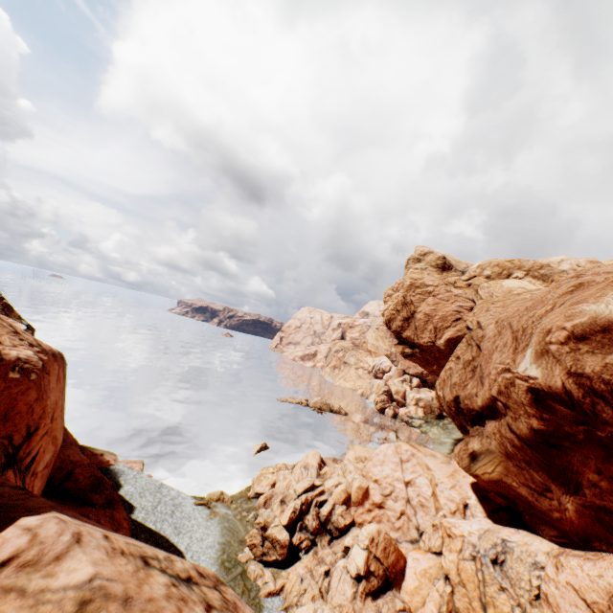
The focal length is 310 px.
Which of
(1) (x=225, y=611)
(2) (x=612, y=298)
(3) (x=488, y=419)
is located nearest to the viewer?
(1) (x=225, y=611)

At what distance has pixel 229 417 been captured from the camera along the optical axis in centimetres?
5416

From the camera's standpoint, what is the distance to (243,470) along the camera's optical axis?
37.8 meters

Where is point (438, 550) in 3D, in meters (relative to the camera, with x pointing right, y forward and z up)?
(9.49, 22.08, -17.56)

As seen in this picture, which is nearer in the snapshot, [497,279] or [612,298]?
[612,298]

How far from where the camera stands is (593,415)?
1389cm

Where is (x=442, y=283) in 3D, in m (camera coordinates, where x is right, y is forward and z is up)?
(24.94, 56.41, 4.14)

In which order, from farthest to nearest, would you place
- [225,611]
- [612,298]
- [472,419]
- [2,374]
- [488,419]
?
[472,419] > [488,419] > [612,298] > [2,374] > [225,611]

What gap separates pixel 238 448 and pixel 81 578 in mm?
43371

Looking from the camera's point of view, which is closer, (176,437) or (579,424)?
(579,424)

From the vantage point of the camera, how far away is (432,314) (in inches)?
2080

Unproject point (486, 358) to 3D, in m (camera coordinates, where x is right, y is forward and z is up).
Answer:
(11.86, 20.23, -3.45)

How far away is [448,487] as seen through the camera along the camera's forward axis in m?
24.1

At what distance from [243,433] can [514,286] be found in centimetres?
5153

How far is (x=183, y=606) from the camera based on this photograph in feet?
14.7

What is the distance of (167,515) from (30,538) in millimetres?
27042

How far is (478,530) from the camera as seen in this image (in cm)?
2005

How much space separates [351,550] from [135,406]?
40108mm

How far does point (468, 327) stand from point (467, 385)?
592 cm

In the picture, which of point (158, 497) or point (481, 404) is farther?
point (158, 497)

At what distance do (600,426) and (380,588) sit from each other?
57.6ft

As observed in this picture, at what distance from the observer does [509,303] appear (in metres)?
24.1

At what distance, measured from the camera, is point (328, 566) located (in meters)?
22.9
